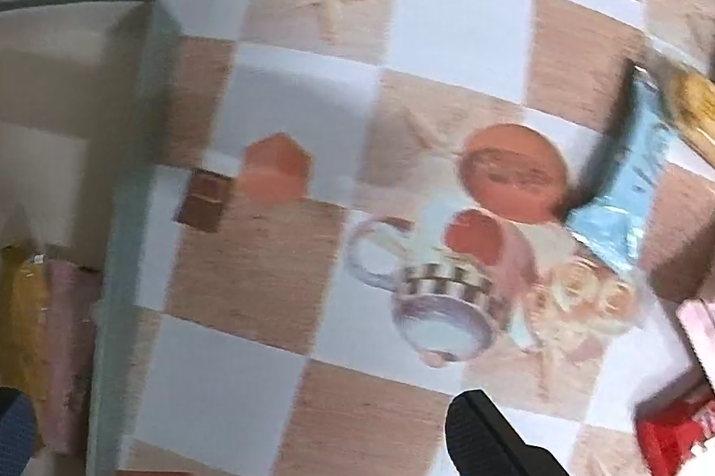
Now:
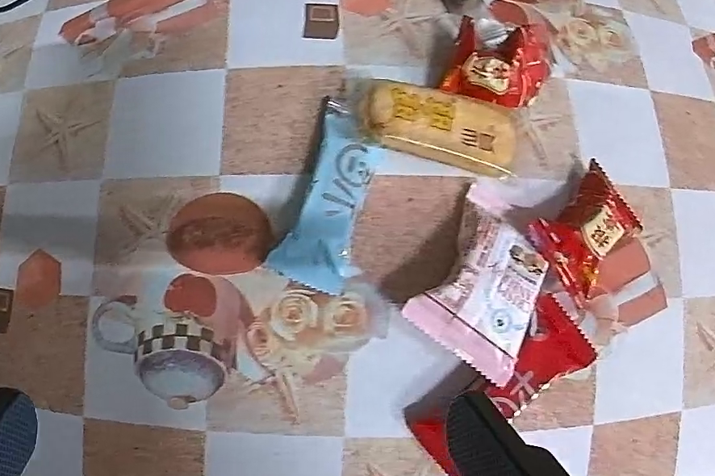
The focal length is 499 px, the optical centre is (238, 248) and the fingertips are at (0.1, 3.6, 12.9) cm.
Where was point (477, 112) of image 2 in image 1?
out of view
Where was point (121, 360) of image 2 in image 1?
[375, 296]
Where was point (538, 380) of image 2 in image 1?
out of view
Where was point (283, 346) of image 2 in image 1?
[558, 316]
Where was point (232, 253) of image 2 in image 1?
[528, 199]
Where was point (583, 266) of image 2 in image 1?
out of view
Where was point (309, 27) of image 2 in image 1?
out of view
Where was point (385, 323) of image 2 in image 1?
[645, 314]
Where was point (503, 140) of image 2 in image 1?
out of view
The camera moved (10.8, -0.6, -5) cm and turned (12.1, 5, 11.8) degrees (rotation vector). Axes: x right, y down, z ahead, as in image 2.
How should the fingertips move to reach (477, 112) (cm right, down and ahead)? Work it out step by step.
Same point in image 1: out of view, so can't triangulate
Depth by eye ≈ 22.7 cm
Right of the camera ≈ 12.2 cm
Down from the camera ≈ -7.0 cm
Offset = (right, down, depth) − fingertips = (12.2, -7.0, 22.7) − (0.1, 3.6, 12.9) = (12.1, -10.6, 9.8) cm
Between the fingers? no
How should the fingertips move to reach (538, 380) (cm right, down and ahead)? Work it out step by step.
Same point in image 1: out of view, so can't triangulate
Depth by eye ≈ 19.0 cm
Right of the camera ≈ 13.5 cm
Down from the camera ≈ 5.9 cm
Offset = (right, down, depth) − fingertips = (13.5, 5.9, 19.0) − (0.1, 3.6, 12.9) = (13.4, 2.3, 6.1) cm
Between the fingers? no
